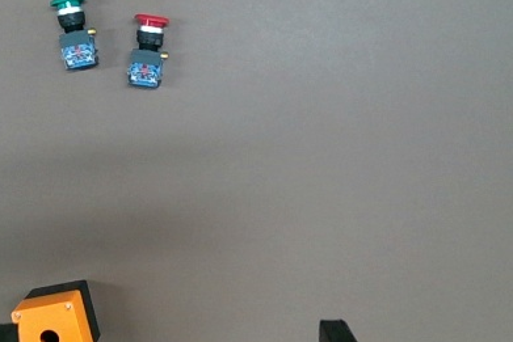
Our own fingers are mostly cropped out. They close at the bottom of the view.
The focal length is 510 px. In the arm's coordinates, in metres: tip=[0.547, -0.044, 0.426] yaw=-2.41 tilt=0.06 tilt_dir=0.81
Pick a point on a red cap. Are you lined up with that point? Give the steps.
Red cap: pixel (150, 20)
Where the gripper would land: (211, 152)
Offset right in the image ≈ -0.064 m
Offset up in the image ≈ 0.149 m
Image right, in the arm's axes = (cos(yaw), sin(yaw)) = (cos(-2.41), sin(-2.41)) = (-0.744, -0.668)
Image up, in the arm's axes = (-sin(yaw), cos(yaw)) = (0.668, -0.744)
Move = offset right × image right + offset up × image up = -0.064 × (-0.744, -0.668) + 0.149 × (0.668, -0.744) = (0.147, -0.068) m
Target = tip + move = (0.547, -0.044) + (0.147, -0.068) = (0.694, -0.112) m
Distance to move = √(0.147² + (-0.068)²) = 0.162 m
Lined up (within 0.02 m)? 0.162 ≥ 0.02, so no
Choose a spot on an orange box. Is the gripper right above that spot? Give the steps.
Orange box: pixel (57, 315)
Where the gripper would land: (211, 152)
Offset right in the image ≈ -0.172 m
Offset up in the image ≈ -0.174 m
Image right, in the arm's axes = (cos(yaw), sin(yaw)) = (cos(-2.41), sin(-2.41)) = (-0.744, -0.668)
Image up, in the arm's axes = (-sin(yaw), cos(yaw)) = (0.668, -0.744)
Move = offset right × image right + offset up × image up = -0.172 × (-0.744, -0.668) + (-0.174) × (0.668, -0.744) = (0.012, 0.244) m
Target = tip + move = (0.547, -0.044) + (0.012, 0.244) = (0.559, 0.200) m
Distance to move = √(0.012² + 0.244²) = 0.244 m
Lined up (within 0.02 m)? 0.244 ≥ 0.02, so no
